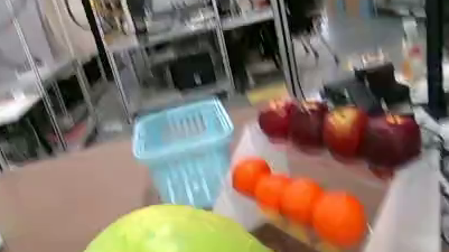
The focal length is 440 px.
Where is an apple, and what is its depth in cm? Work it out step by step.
Position in the image: (393, 137)
Endpoints: (389, 167), (393, 114)
Size in the image = sqrt((393 - 389)**2 + (167 - 114)**2) = 53 px
Actual size ~ 7.0 cm
Distance from the camera = focal length * actual size / size in the image = 440 * 7.0 / 53 = 58.1 cm
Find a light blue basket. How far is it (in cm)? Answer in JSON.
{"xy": [188, 154], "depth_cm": 93.6}
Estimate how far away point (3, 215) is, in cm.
124.8
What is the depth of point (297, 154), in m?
0.736
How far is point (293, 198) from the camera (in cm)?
68.2
